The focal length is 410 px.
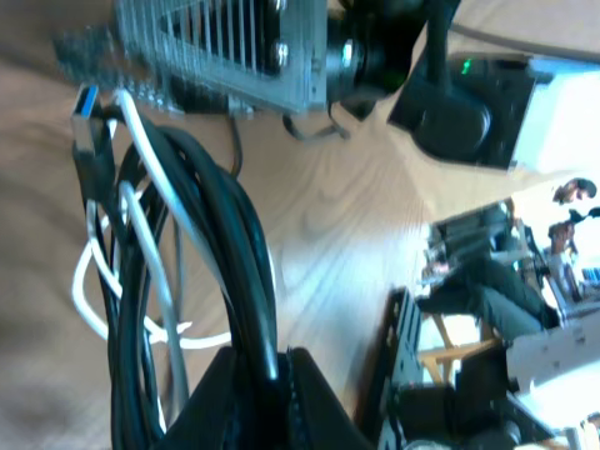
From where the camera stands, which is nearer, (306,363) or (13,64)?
(306,363)

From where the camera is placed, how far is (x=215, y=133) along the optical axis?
400 mm

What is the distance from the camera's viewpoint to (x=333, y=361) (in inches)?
17.16

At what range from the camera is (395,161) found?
34.75 inches

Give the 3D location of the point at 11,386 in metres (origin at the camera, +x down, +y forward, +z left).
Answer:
(0.082, 0.192, 0.146)

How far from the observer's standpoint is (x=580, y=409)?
0.347 m

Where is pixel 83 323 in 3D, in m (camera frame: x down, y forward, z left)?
(0.059, 0.232, 0.130)

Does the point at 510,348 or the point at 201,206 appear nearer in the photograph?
the point at 201,206

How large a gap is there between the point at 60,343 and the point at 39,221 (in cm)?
7.3

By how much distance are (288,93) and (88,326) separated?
0.596ft

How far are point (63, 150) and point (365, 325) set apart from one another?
1.314 ft

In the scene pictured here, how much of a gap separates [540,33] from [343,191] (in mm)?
447

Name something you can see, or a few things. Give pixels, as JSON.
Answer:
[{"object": "blurred cables", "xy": [236, 238]}]

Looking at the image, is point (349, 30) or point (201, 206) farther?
point (349, 30)

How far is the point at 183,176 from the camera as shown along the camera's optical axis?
104 mm

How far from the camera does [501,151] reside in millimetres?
251

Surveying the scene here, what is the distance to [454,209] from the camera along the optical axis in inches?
38.03

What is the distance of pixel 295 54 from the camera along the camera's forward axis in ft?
0.534
